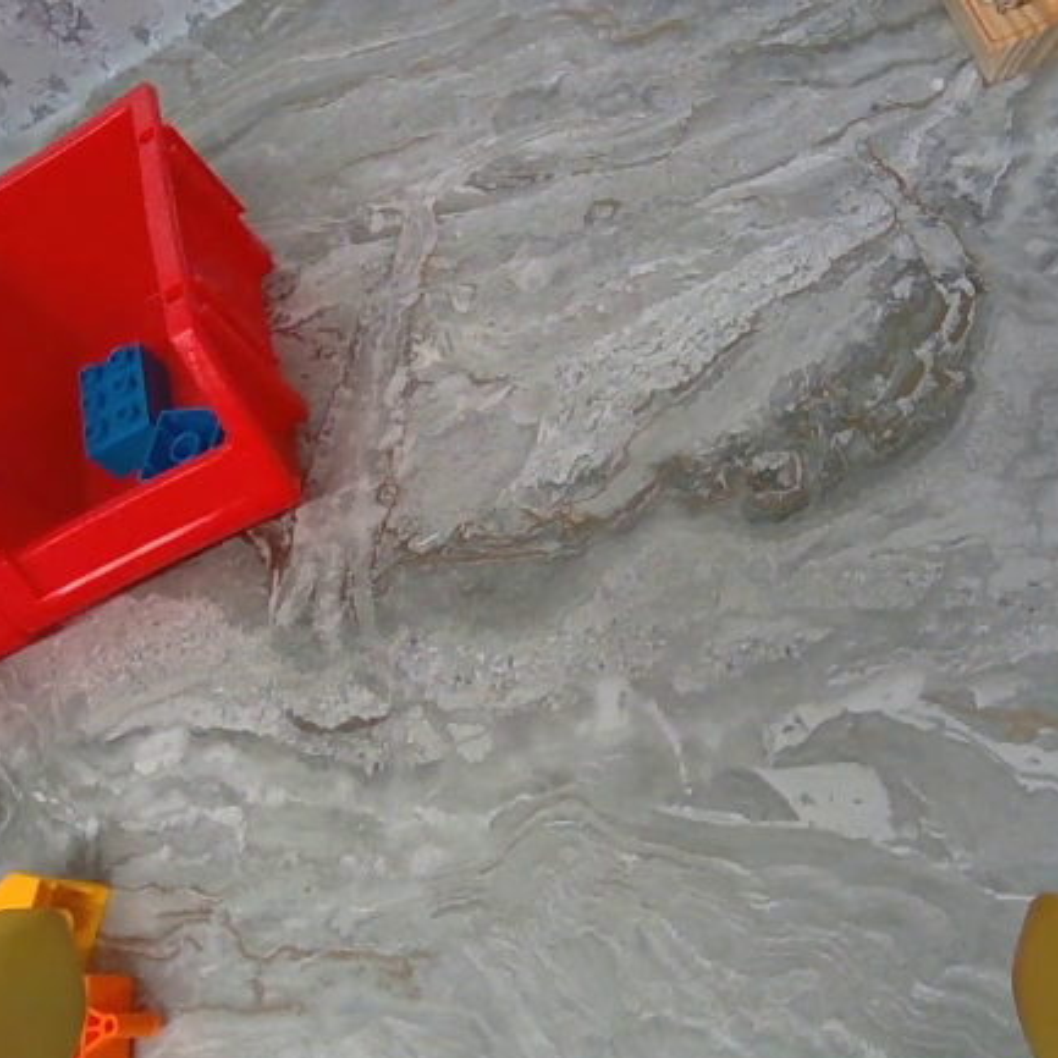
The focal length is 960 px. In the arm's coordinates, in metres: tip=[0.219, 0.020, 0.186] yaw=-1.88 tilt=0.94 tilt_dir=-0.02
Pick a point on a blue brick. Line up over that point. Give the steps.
Blue brick: pixel (125, 392)
Where the gripper would land: (800, 996)
Gap right in the image ≈ -0.237 m
Gap up in the image ≈ 0.233 m
Image right, in the arm's axes = (cos(yaw), sin(yaw)) = (cos(-1.88), sin(-1.88)) = (-0.304, -0.953)
Image up, in the arm's axes = (-sin(yaw), cos(yaw)) = (0.953, -0.304)
Move = gap right × image right + gap up × image up = -0.237 × (-0.304, -0.953) + 0.233 × (0.953, -0.304) = (0.294, 0.155) m
Goal = tip + move = (0.219, 0.020) + (0.294, 0.155) = (0.513, 0.175) m
Length of the move = √(0.294² + 0.155²) = 0.332 m
Lined up to begin with (within 0.02 m)? 0.332 ≥ 0.02, so no
